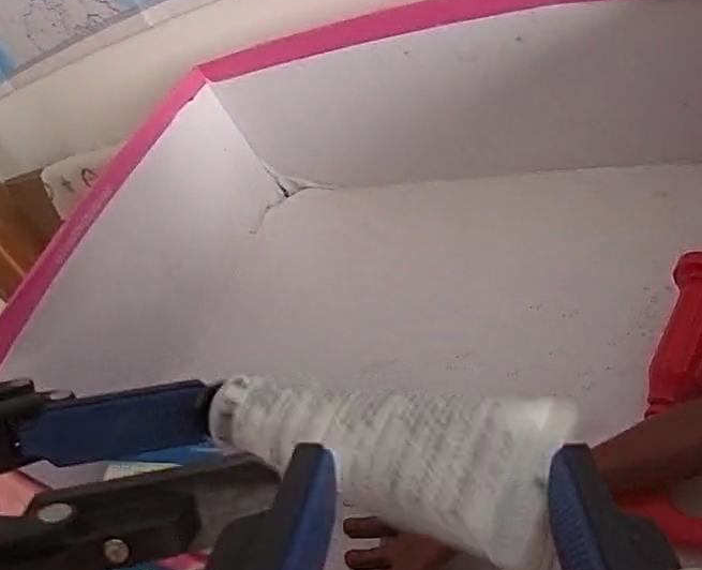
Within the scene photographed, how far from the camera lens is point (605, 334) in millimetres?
242

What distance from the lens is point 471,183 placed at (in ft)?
1.13

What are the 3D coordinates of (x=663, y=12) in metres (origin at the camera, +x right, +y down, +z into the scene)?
(0.121, -0.110, 0.224)

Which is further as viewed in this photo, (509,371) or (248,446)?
(509,371)

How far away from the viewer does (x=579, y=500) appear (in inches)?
3.70

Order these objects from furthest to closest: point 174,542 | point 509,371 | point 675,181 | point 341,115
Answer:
point 341,115 > point 675,181 > point 509,371 > point 174,542

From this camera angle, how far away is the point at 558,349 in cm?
25.0

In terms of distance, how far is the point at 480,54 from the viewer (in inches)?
11.08

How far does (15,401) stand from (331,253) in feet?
0.69

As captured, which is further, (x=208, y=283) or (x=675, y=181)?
(x=208, y=283)

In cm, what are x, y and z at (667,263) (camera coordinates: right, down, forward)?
(12.9, -1.0, 24.9)

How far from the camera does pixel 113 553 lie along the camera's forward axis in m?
0.11

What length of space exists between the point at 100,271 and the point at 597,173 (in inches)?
9.90

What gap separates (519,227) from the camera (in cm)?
30.6

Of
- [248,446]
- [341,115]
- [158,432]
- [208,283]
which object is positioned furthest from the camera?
[208,283]

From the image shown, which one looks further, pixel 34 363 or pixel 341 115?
pixel 341 115

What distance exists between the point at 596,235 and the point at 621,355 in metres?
0.07

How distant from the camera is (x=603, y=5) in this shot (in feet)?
0.77

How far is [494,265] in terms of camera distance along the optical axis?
297 millimetres

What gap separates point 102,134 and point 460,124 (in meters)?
0.36

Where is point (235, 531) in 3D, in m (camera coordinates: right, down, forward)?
(-0.018, 0.037, 0.094)

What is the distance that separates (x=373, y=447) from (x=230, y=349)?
0.22 metres

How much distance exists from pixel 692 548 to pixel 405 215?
0.751 feet
